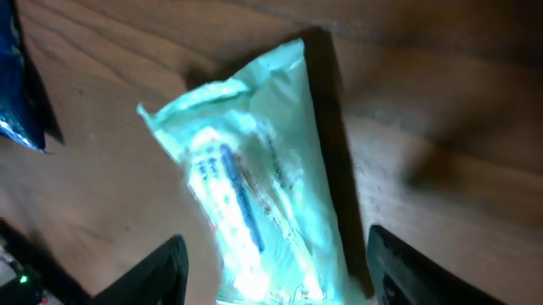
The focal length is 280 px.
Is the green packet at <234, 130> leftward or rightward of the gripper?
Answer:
left
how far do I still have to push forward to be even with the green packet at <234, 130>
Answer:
1.8 centimetres
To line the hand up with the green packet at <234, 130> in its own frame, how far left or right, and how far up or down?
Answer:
left by 1.2 centimetres and up by 3.8 centimetres
